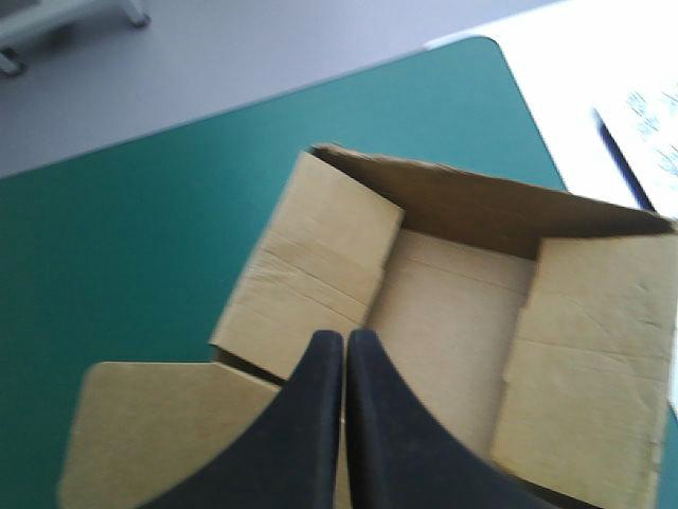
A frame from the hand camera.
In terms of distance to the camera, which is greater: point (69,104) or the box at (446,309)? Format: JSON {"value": "point (69,104)"}
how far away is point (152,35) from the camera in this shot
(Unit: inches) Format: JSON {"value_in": 84.5}
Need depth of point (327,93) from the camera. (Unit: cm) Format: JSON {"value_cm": 63.7}
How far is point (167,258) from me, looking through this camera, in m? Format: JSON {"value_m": 0.583}
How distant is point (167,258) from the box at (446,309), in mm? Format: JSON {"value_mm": 310}
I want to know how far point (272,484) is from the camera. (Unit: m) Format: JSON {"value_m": 0.063}
